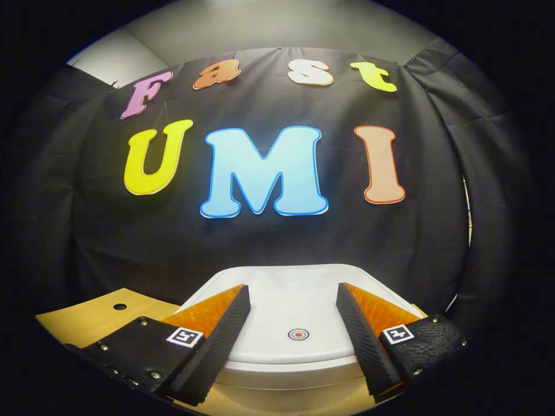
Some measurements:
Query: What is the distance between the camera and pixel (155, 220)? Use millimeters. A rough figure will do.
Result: I'd say 511 millimetres.
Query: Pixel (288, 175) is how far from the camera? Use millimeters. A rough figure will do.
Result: That's 506 millimetres.
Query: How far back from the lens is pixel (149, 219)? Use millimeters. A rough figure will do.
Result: Somewhere near 511 millimetres.
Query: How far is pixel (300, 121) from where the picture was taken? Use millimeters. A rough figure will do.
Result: About 532 millimetres.
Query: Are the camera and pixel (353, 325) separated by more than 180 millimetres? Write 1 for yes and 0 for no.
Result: 0
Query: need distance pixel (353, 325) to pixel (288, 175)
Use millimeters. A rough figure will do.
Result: It's about 454 millimetres.
